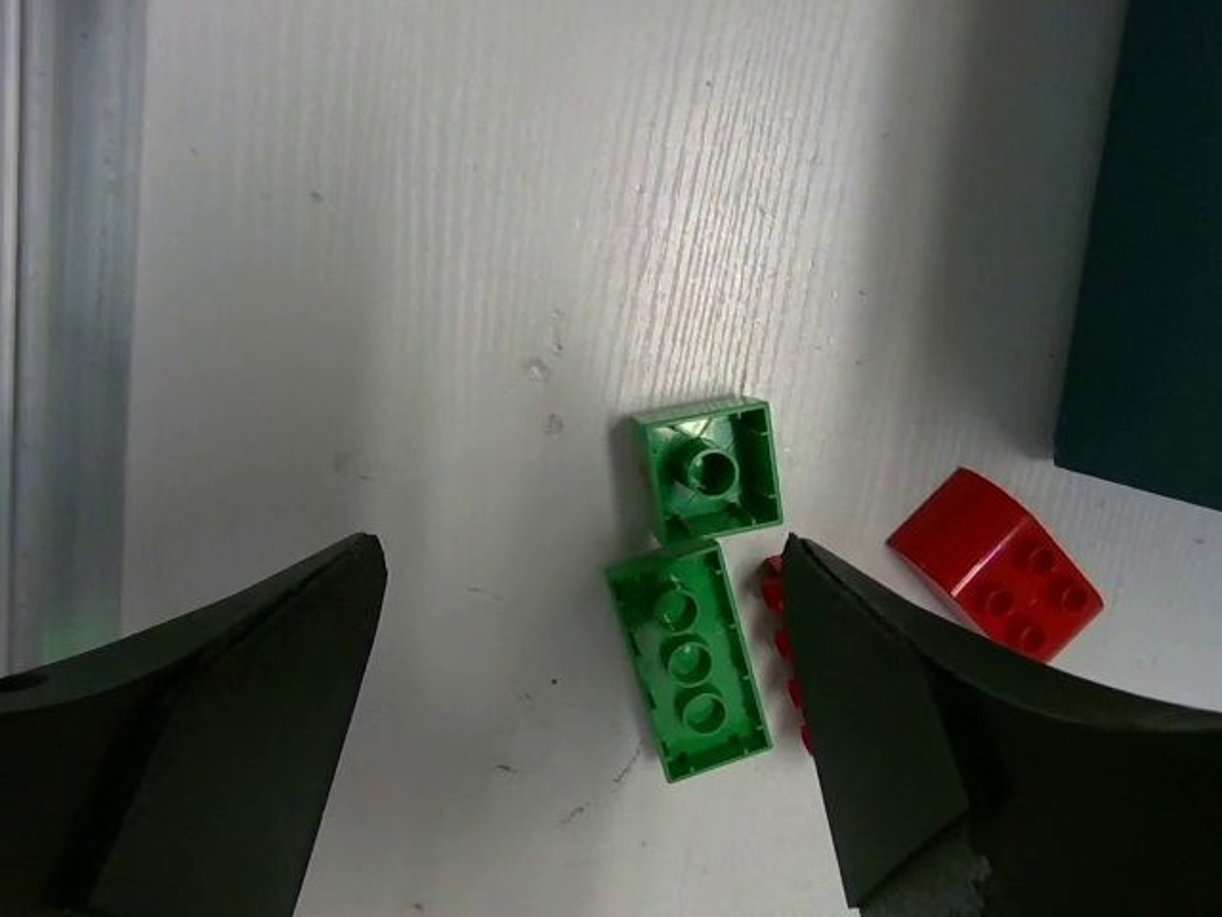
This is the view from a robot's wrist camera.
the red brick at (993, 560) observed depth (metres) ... 0.20
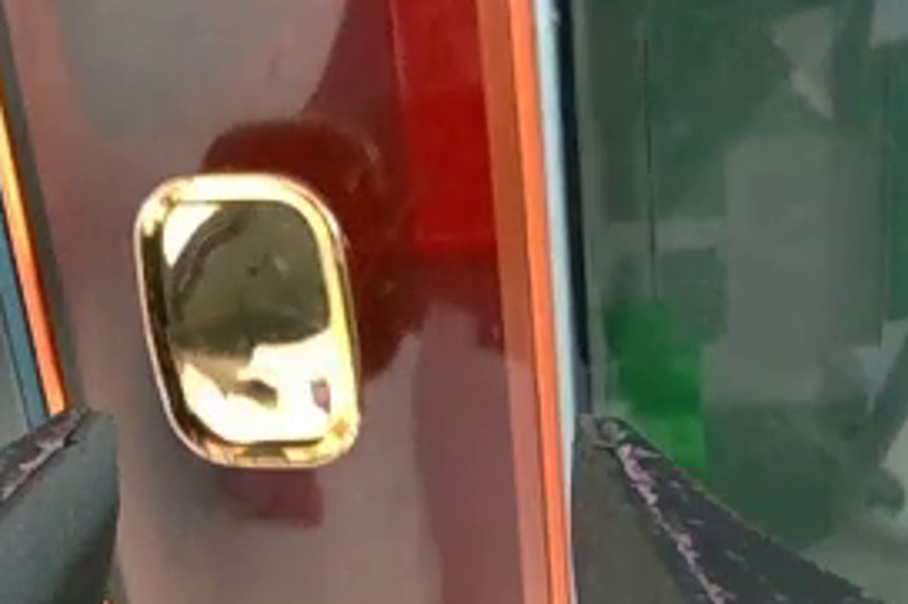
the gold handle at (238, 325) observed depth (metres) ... 0.16
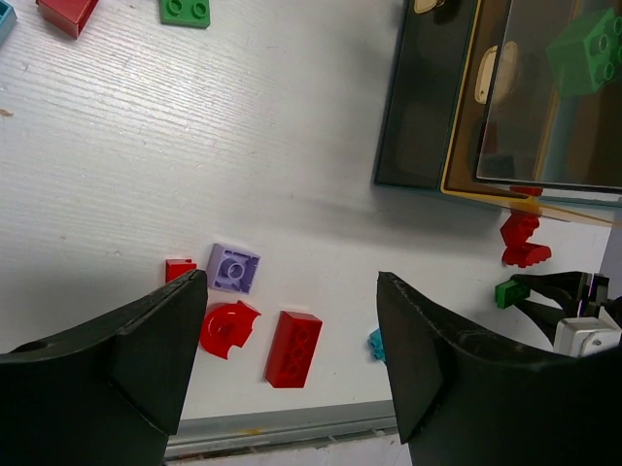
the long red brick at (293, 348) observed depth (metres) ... 0.33
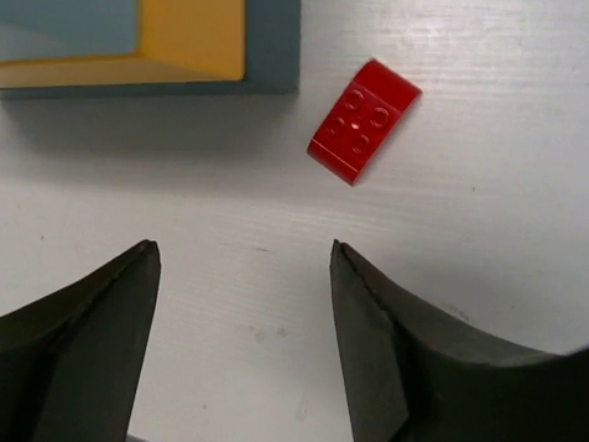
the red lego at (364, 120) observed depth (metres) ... 0.25
